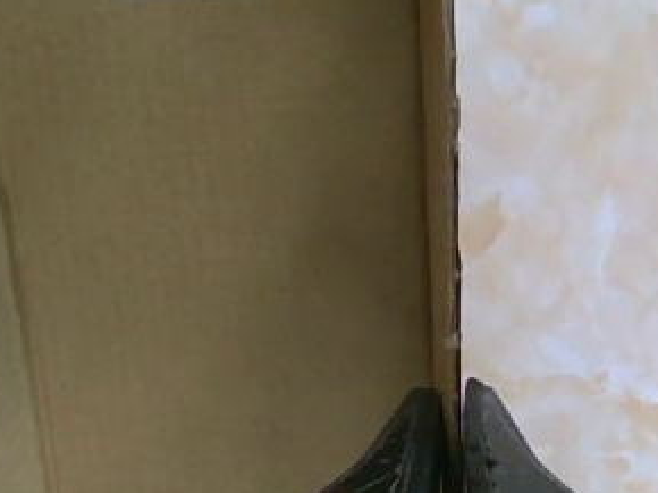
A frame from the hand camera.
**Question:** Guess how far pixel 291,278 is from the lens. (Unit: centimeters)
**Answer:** Estimated at 18.7 centimeters.

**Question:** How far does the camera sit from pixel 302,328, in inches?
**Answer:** Looks like 7.4 inches.

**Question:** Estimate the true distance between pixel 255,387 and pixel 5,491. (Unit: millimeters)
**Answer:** Around 56 millimeters.

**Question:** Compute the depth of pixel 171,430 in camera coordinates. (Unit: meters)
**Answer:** Close to 0.193 meters.

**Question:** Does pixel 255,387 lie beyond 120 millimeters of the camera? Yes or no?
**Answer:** Yes.

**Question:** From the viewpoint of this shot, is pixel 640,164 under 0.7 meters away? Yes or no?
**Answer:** Yes.

